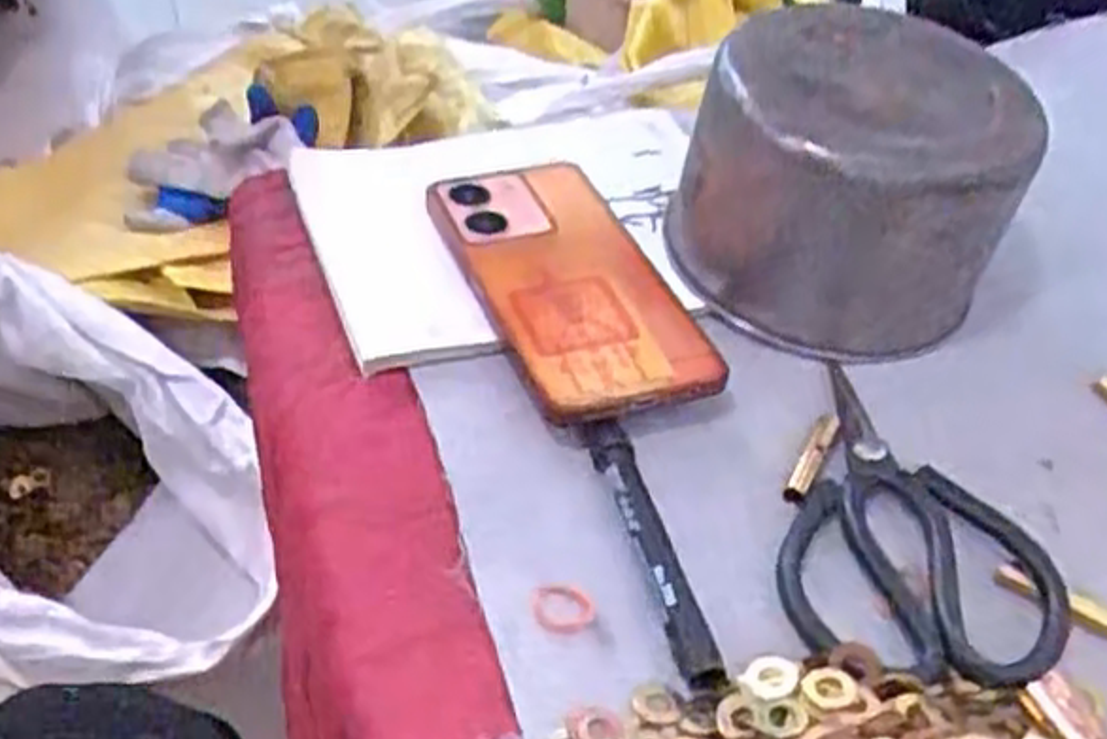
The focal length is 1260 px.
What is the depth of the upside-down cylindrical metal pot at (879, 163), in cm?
53.0
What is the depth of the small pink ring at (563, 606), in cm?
43.7
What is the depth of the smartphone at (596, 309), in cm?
53.7
